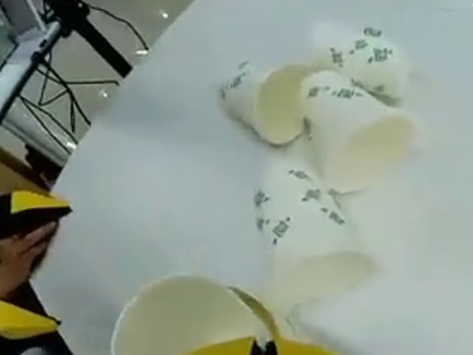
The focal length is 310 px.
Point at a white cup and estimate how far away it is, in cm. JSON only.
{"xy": [359, 135], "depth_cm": 20.6}
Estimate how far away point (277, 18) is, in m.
0.404
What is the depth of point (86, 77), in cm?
245.9
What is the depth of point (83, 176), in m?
0.411
